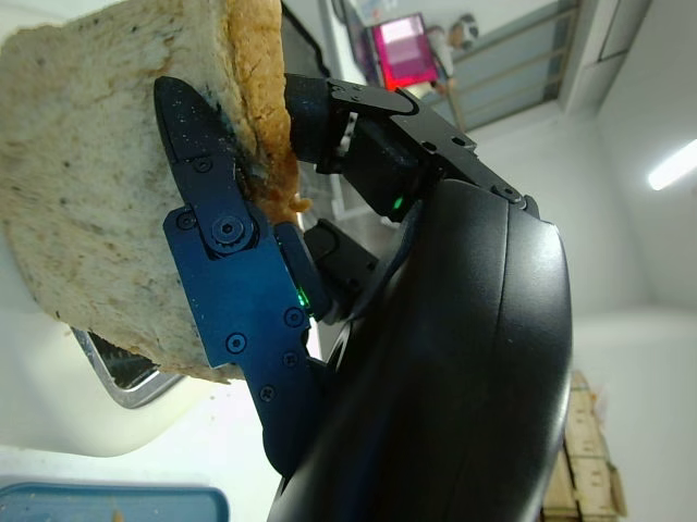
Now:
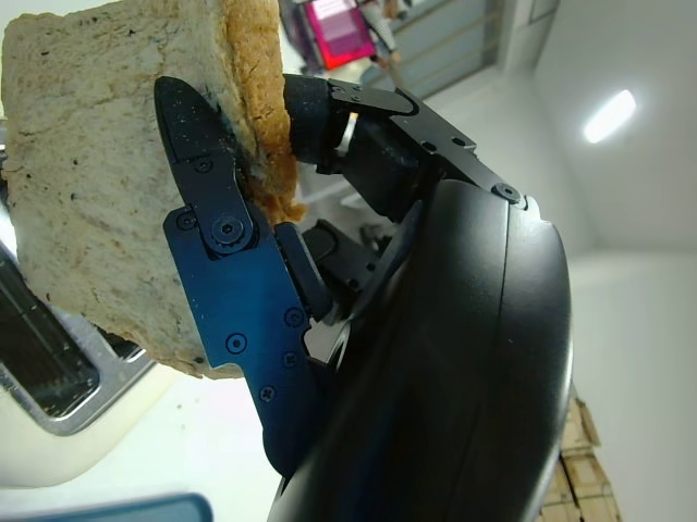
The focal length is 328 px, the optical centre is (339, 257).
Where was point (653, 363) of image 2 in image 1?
[696, 436]
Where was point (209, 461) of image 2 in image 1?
[232, 458]
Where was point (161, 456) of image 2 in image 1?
[189, 444]
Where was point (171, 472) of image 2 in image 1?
[196, 462]
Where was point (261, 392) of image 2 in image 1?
on the gripper
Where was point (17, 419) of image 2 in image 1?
[89, 386]
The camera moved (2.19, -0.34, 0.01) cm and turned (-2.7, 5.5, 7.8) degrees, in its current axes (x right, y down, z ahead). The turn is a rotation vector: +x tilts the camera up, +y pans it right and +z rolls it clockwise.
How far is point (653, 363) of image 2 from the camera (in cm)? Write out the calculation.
In image 1: (696, 436)
Lens distortion: too large to triangulate
Depth by eye ~ 264.9 cm
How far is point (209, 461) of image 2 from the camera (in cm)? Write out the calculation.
In image 1: (232, 458)
Lens distortion: small
Without the rotation = (232, 458) rotated by (2.7, -5.5, -7.8) degrees = (228, 458)
Disparity in x = 228 - 209 = 19 px
Pixels from centre = 228 - 339 = -111 px
Depth = (focal length * move right - pixels from centre * move ahead) / disparity = (328 * 2.19 - (-111) * 0.01) / 19 = (718.32 - (-1.11)) / 19 = 719.43 / 19 = 37.9 cm
